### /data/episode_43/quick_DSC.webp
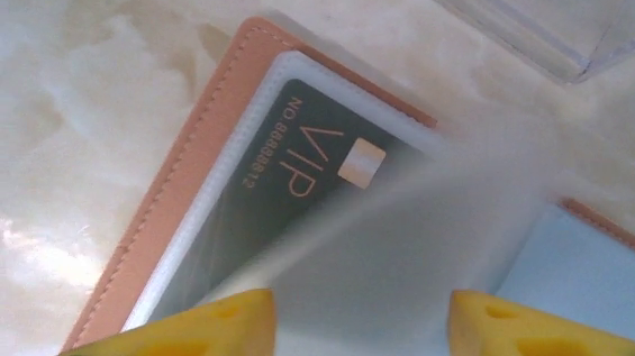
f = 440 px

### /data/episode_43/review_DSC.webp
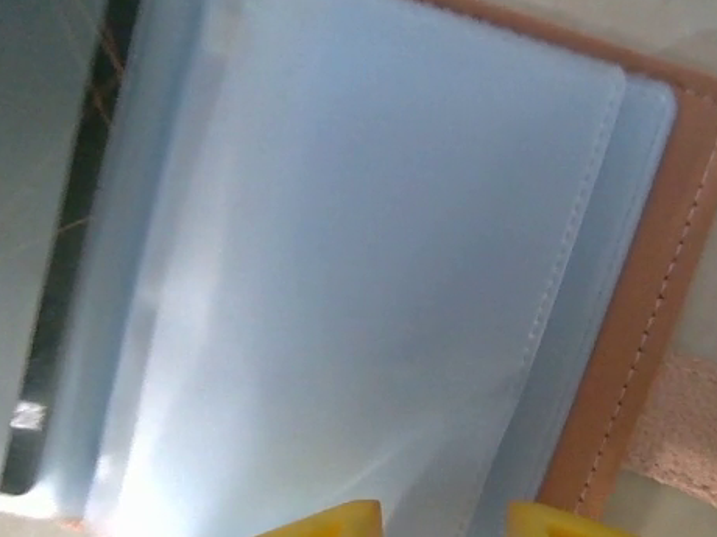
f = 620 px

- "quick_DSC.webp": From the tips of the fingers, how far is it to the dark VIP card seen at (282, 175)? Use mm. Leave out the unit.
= 40
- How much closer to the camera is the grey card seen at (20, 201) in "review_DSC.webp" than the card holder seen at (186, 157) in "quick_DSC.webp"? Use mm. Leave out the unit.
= 26
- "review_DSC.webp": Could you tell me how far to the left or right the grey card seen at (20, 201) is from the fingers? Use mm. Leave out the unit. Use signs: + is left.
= 64
